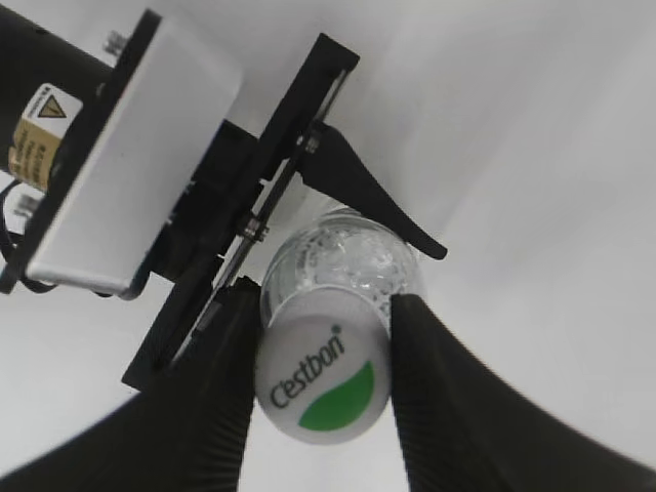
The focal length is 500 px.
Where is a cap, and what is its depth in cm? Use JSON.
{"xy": [322, 368], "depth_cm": 9.7}
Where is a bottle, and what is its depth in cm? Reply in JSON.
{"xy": [309, 335], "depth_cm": 9.6}
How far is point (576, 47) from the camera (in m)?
0.25
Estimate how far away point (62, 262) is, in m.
0.11
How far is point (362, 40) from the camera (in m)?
0.26
